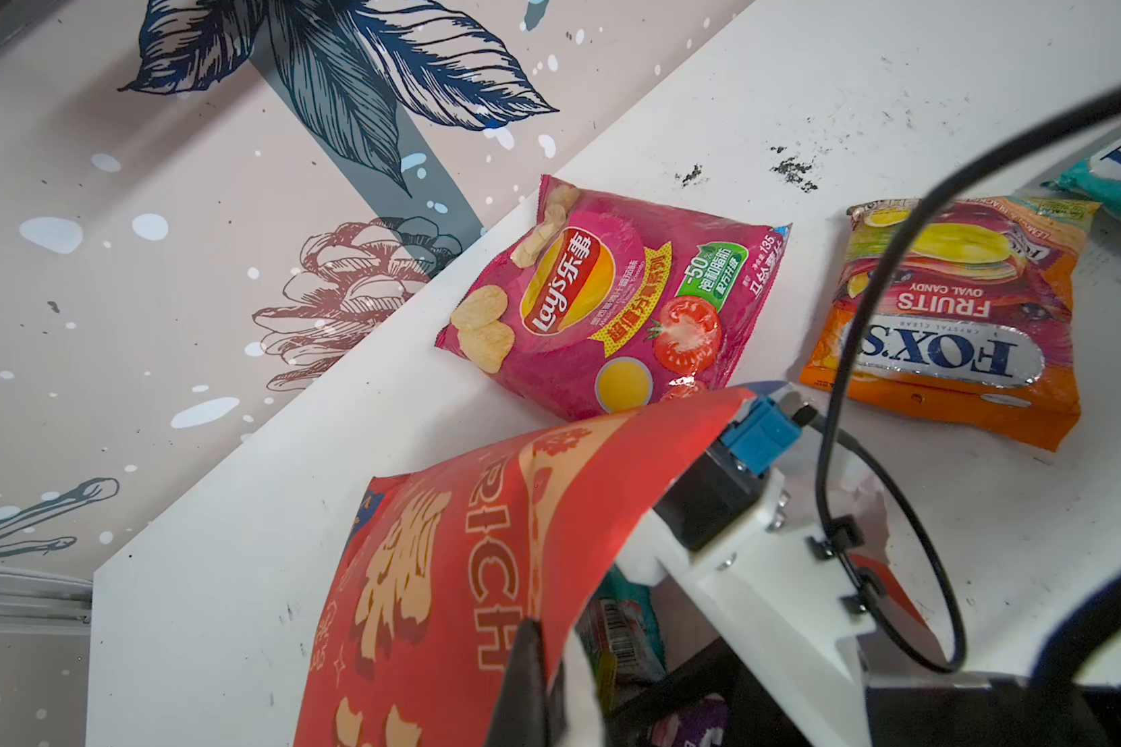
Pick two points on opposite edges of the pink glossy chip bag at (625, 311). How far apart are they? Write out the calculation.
Physical size: about 24.6 cm
Endpoints: (475, 280), (748, 337)
Size in pixels = sqrt((748 - 475)^2 + (337 - 280)^2) = 279 px
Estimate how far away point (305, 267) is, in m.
0.476
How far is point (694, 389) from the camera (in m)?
0.307
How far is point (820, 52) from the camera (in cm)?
47.0
